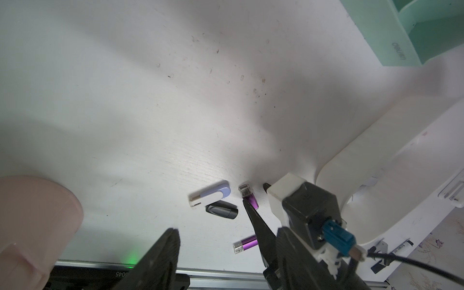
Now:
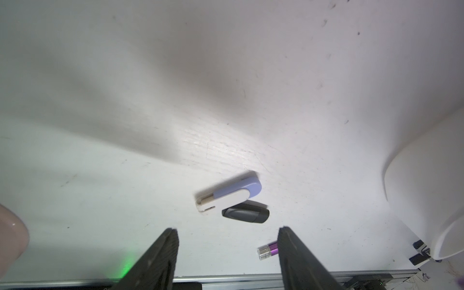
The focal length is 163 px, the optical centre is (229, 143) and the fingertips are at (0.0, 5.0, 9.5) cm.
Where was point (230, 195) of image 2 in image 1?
[210, 195]
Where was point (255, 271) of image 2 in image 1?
[233, 267]
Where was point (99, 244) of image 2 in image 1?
[122, 230]
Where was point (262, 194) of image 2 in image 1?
[231, 197]
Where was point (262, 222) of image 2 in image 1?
[233, 219]
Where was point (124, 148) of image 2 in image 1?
[150, 164]
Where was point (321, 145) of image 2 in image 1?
[267, 164]
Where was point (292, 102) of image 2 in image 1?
[244, 139]
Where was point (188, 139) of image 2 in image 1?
[186, 159]
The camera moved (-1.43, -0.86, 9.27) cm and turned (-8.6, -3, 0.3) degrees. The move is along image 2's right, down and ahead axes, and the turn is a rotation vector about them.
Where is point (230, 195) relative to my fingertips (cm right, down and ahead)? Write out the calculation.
Same point in image 1: (210, 195)
Lens distortion: small
With the camera's turn undone = (210, 195) rotated by (8.6, 3, -0.3) degrees = (219, 169)
Shift in y = 169 - 195 = -26 px
Pixels from centre = 169 - 143 = 26 px
Depth = (focal length * move down - pixels from centre * move ahead) / shift = (163 * (-0.86) - 26 * 9.27) / (-26) = (-140.18 - 241.02) / (-26) = -381.2 / (-26) = 14.7 cm
Right of the camera: about 0.1 cm
Down from the camera: about 4.5 cm
Offset = (right, down, depth) - fingertips = (0.1, 4.5, 14.7) - (0.0, 5.0, 9.5) = (0.1, -0.5, 5.2) cm
Would closing now pinch that exact spot? no
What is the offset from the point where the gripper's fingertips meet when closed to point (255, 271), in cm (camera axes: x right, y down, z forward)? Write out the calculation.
Same point in image 1: (233, 267)
Lens distortion: small
With the camera's turn undone = (233, 267) rotated by (8.6, 3, -0.3) degrees = (241, 232)
Shift in y = 232 - 271 = -39 px
Pixels from centre = 232 - 143 = 89 px
Depth = (focal length * move down - pixels from centre * move ahead) / shift = (163 * (-0.86) - 89 * 9.27) / (-39) = (-140.18 - 825.03) / (-39) = -965.21 / (-39) = 24.7 cm
Right of the camera: about 3.9 cm
Down from the camera: about 18.2 cm
Offset = (right, down, depth) - fingertips = (3.9, 18.2, 24.7) - (0.0, 5.0, 9.5) = (3.9, 13.2, 15.2) cm
Would closing now pinch that exact spot? no
